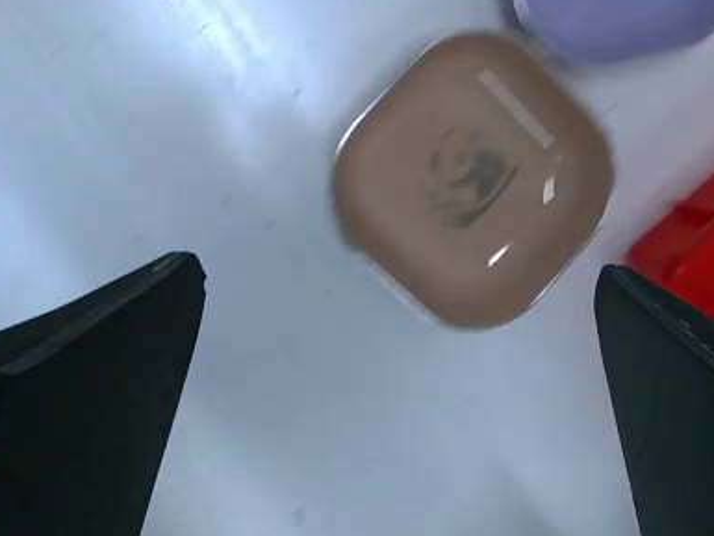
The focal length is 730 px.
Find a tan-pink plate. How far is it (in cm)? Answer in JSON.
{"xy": [475, 175], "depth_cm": 42.2}
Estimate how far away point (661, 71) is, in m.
0.448
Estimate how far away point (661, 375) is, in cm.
10.8
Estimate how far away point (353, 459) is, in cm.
42.6
